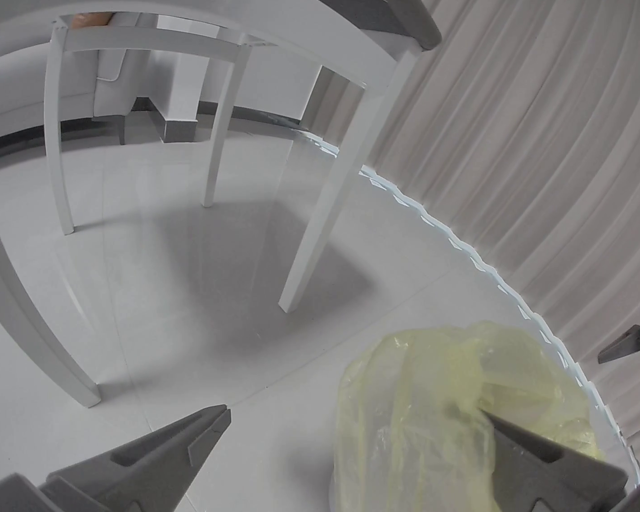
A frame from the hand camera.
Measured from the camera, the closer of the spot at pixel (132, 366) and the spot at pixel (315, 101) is the spot at pixel (132, 366).
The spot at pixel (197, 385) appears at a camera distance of 25.4 cm.
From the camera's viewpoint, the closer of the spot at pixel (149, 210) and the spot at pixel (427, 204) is the spot at pixel (149, 210).
